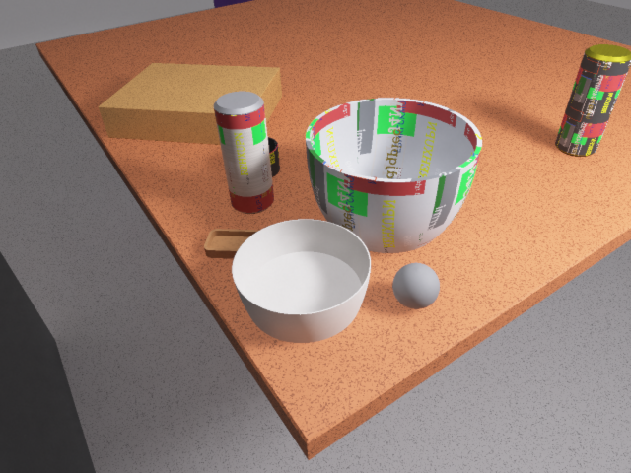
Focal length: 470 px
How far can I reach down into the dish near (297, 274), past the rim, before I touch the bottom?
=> 1.5 inches
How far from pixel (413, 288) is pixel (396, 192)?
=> 3.4 inches
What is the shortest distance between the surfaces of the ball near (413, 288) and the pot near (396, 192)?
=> 1.3 inches
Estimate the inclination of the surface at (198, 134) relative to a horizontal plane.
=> 90°
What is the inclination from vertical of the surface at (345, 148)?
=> 10°
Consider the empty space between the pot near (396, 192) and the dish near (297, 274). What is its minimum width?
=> 0.3 inches
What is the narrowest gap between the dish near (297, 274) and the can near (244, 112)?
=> 3.3 inches
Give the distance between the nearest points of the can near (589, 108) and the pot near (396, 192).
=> 7.8 inches
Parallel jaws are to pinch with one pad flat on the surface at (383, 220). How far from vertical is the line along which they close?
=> 82°
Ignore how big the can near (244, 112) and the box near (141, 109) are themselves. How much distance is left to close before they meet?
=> 4.5 inches
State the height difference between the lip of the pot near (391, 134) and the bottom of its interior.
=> 3.9 inches
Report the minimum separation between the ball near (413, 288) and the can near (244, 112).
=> 7.6 inches
